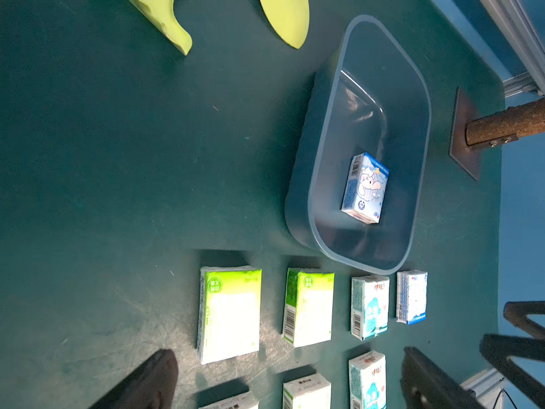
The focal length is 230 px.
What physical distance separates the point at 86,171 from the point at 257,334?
0.182 m

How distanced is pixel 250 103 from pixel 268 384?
27.6 centimetres

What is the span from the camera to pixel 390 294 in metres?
0.338

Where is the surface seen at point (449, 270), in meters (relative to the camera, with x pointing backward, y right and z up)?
(-0.425, 0.355, -0.124)

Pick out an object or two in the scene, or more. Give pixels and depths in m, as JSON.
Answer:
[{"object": "storage box", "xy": [404, 149], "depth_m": 0.294}]

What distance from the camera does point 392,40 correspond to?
245mm

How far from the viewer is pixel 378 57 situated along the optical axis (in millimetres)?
262

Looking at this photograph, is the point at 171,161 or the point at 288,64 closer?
the point at 171,161

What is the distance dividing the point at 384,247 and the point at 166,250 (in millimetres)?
248

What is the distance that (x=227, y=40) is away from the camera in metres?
0.229

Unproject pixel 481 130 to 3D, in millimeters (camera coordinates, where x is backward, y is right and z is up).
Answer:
(-440, 425, 140)

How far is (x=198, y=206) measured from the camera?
0.211m

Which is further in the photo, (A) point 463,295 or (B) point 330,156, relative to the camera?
(A) point 463,295

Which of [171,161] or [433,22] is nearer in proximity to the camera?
[171,161]

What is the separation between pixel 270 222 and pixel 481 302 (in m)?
0.588

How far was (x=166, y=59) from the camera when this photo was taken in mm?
204

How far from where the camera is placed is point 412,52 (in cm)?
37.6

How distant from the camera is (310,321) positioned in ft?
0.772
